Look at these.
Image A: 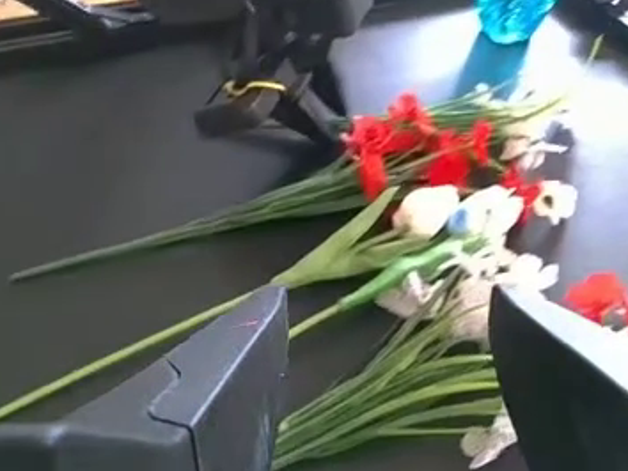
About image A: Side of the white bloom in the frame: right.
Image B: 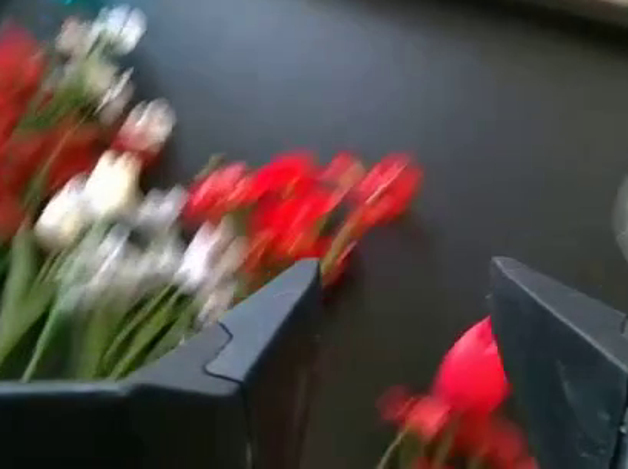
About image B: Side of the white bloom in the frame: left.
